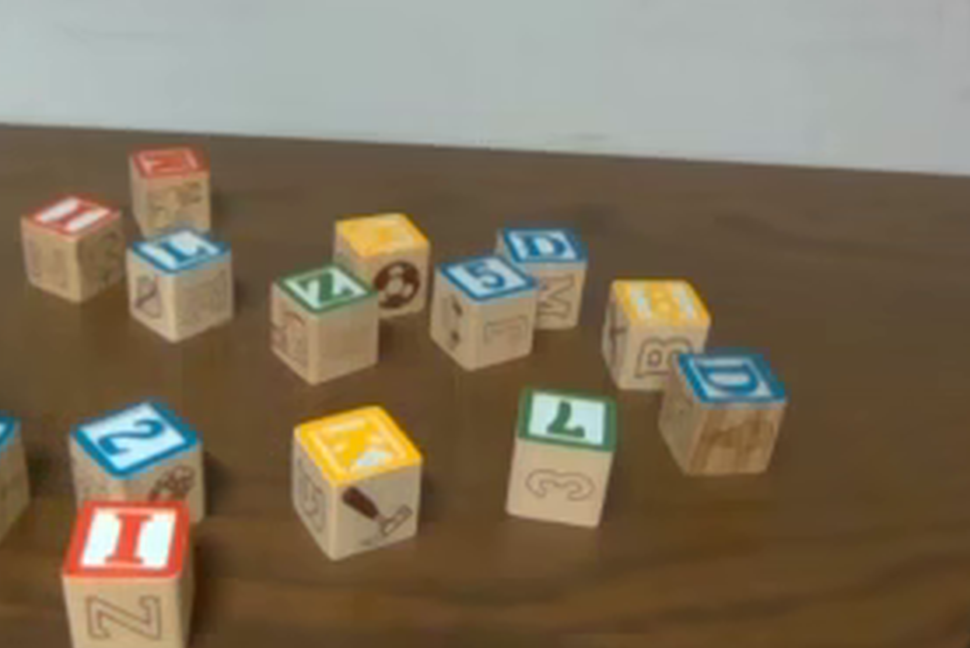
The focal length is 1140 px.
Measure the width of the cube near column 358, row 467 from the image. 40mm.
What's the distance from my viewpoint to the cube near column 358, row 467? 329mm.
